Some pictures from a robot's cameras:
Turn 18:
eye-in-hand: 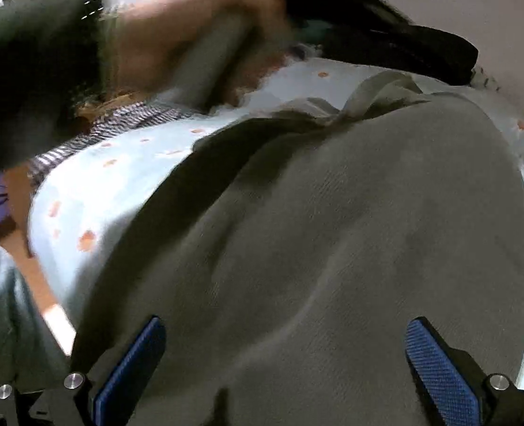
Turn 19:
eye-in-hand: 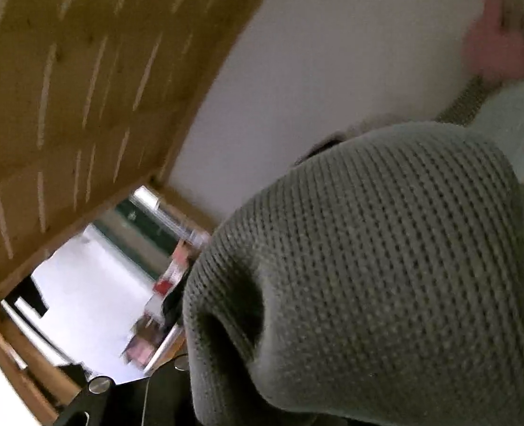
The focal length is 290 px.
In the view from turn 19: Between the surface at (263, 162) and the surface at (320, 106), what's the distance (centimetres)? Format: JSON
{"answer_cm": 36.5}

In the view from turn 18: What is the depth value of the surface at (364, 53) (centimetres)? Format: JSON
{"answer_cm": 71.2}

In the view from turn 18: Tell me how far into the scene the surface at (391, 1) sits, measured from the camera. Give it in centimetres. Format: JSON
{"answer_cm": 95.3}

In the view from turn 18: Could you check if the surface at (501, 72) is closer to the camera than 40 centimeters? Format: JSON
{"answer": false}

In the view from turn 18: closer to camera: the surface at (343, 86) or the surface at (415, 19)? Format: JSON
{"answer": "surface at (343, 86)"}

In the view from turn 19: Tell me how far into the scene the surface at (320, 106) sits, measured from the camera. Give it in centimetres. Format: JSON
{"answer_cm": 106.0}

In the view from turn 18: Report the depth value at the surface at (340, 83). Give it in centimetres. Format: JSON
{"answer_cm": 57.2}

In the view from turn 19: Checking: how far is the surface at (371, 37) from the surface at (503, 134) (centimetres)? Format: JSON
{"answer_cm": 66.9}

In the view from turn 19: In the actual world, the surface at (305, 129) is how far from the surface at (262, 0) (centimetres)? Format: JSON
{"answer_cm": 58.7}

